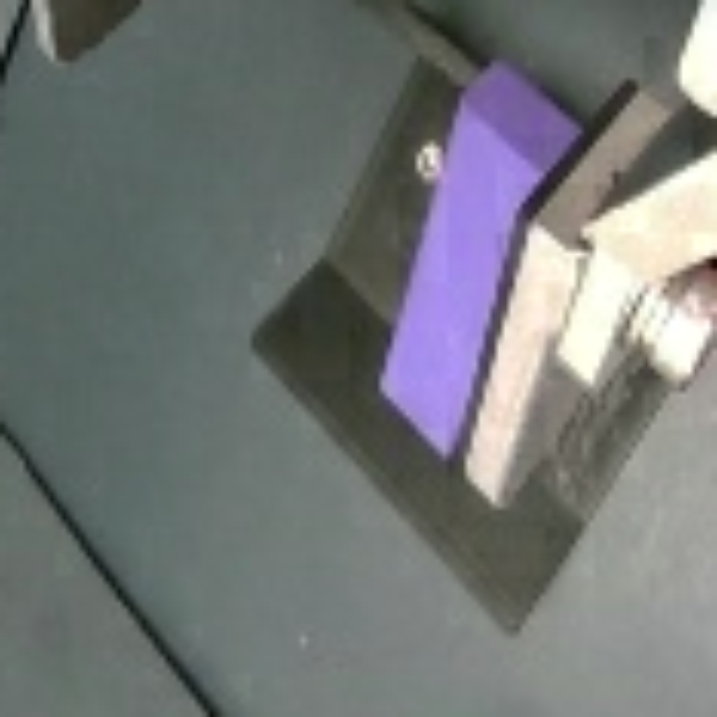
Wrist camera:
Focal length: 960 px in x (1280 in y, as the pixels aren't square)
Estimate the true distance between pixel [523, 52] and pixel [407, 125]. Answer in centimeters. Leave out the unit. 4.4
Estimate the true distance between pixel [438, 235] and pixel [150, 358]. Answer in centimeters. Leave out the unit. 16.5
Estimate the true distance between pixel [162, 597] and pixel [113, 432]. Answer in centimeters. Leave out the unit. 6.0
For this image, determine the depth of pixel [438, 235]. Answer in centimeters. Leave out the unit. 29.3
